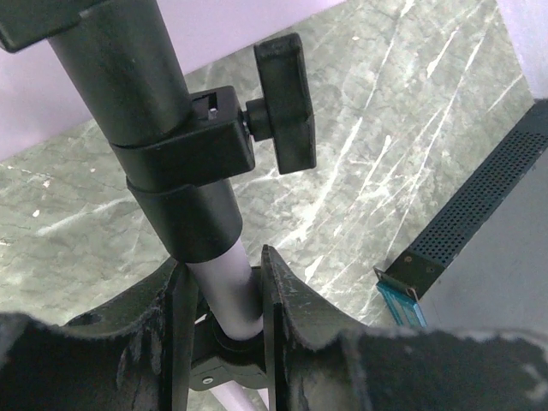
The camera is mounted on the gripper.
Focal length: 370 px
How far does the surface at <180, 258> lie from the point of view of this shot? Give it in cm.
10.8 cm
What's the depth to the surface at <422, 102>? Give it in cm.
32.3 cm
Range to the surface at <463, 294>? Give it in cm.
37.2 cm
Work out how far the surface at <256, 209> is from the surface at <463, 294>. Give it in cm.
24.4 cm
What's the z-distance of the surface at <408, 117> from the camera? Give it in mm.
317 mm
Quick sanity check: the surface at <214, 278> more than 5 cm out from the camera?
Yep
